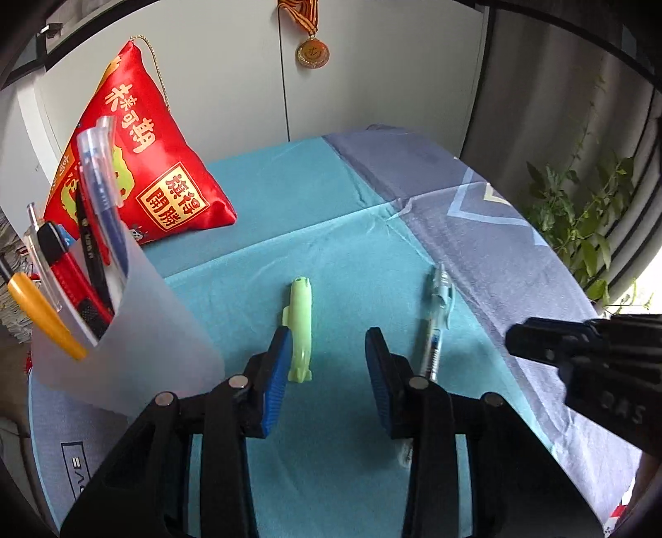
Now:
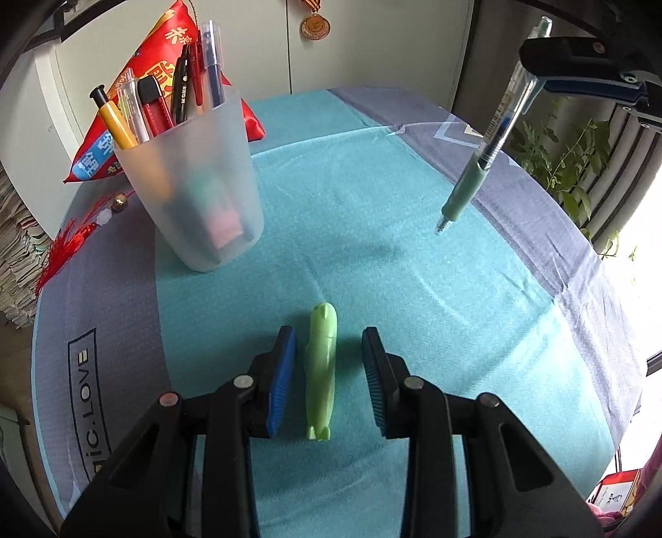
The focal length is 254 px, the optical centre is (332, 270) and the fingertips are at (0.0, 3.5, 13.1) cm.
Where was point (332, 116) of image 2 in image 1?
[323, 184]
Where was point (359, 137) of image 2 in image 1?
[351, 226]
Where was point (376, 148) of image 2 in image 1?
[371, 245]
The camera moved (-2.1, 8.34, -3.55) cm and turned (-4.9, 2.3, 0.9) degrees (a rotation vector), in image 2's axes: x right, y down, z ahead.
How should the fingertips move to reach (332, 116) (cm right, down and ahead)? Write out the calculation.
Same point in image 1: (323, 184)
Lens distortion: too large to triangulate
Estimated depth ≈ 27.0 cm
Right of the camera ≈ 0.0 cm
Down from the camera ≈ -18.8 cm
Offset = (right, down, depth) - fingertips = (0.0, -18.8, 27.0) - (0.0, 3.5, 13.1) = (0.0, -22.3, 13.9) cm
Between the fingers? no
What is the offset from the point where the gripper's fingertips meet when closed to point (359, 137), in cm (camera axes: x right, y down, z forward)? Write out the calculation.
Same point in image 1: (351, 226)
Lens distortion: too large to triangulate
Estimated depth ≈ 23.6 cm
Right of the camera ≈ 2.8 cm
Down from the camera ≈ -13.7 cm
Offset = (right, down, depth) - fingertips = (2.8, -13.7, 23.6) - (0.0, 3.5, 13.1) = (2.8, -17.2, 10.5) cm
Between the fingers? no
